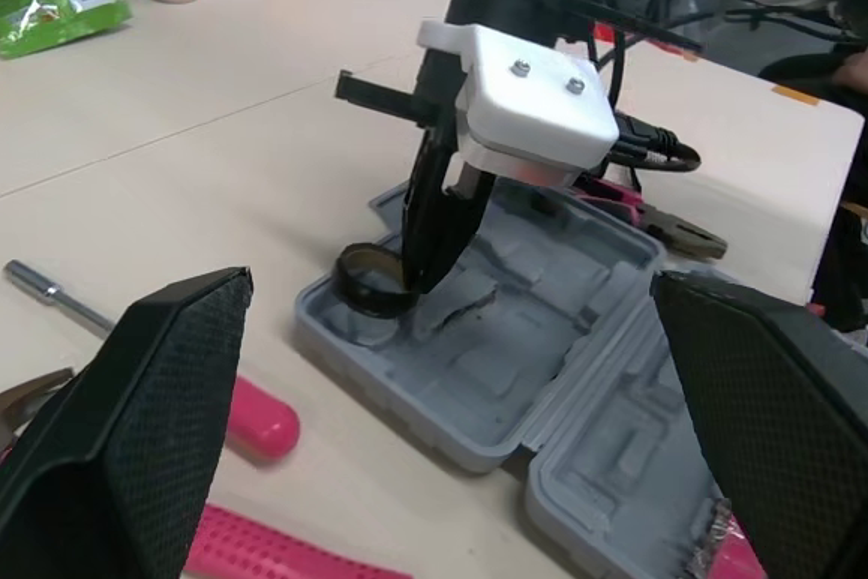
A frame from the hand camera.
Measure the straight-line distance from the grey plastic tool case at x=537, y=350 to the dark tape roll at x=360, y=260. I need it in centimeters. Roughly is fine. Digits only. 10
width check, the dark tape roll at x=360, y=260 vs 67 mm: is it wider no
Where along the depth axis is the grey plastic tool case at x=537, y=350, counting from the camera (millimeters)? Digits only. 289
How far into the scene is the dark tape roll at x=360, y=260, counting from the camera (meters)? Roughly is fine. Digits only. 0.28
